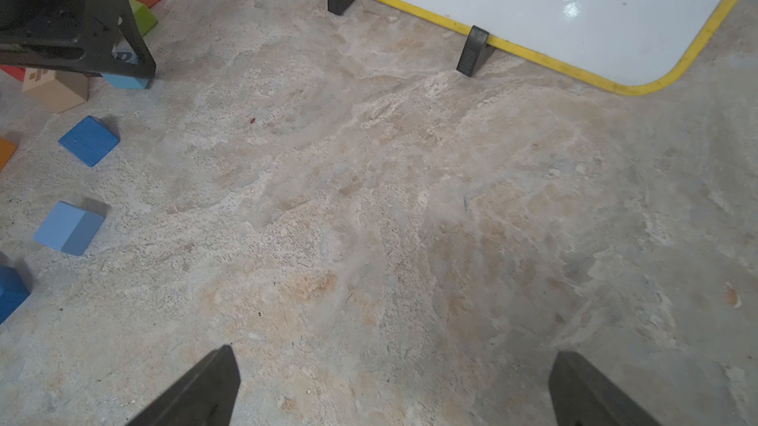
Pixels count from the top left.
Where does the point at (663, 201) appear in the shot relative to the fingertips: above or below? above
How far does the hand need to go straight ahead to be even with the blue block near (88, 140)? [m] 0.194 metres
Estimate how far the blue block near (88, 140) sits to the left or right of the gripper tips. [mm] 255 millimetres to the left
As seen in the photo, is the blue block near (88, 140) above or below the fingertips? above
